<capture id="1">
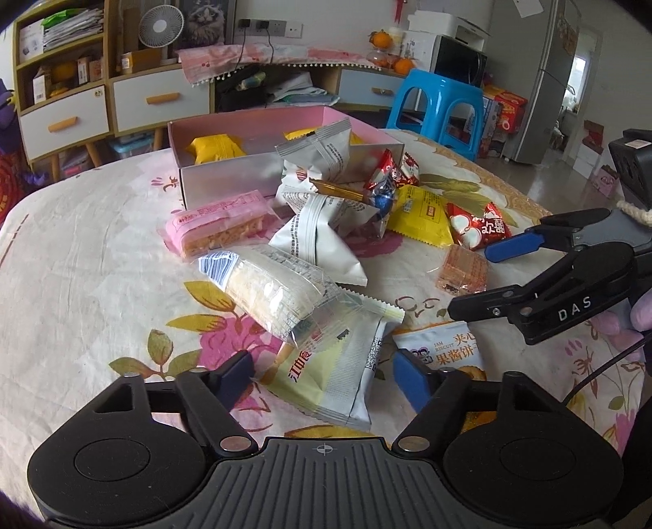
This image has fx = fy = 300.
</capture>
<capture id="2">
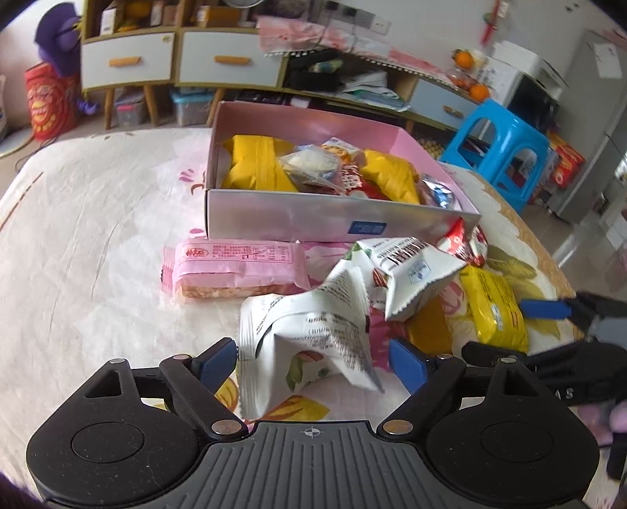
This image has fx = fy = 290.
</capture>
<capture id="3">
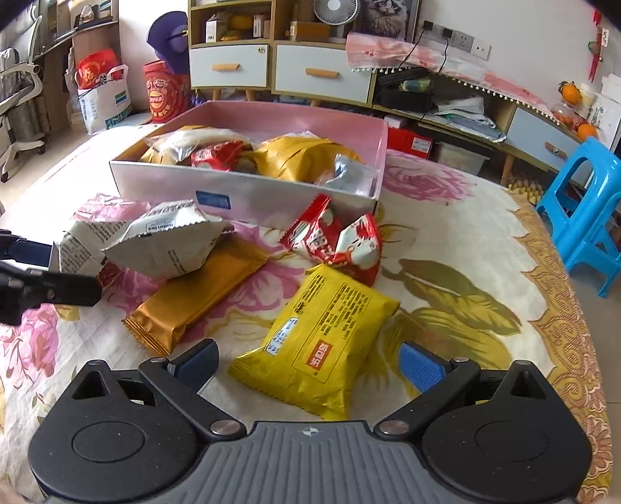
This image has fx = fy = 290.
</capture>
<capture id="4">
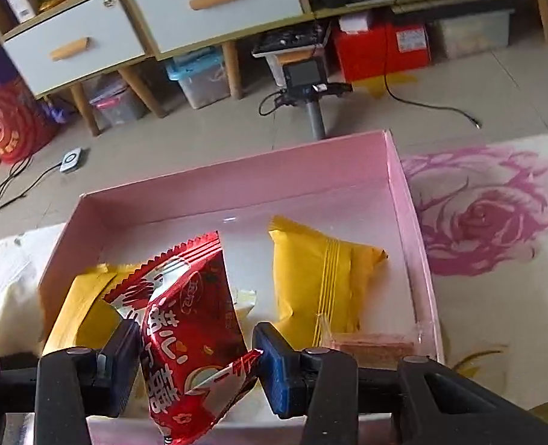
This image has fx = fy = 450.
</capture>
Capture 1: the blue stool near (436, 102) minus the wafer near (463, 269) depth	77.7 cm
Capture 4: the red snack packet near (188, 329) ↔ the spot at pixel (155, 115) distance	116.1 cm
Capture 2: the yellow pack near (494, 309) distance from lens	20.1 cm
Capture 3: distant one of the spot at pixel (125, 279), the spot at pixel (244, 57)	the spot at pixel (244, 57)
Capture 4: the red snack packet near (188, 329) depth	13.0 cm
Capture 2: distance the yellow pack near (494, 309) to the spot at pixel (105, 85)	121.9 cm
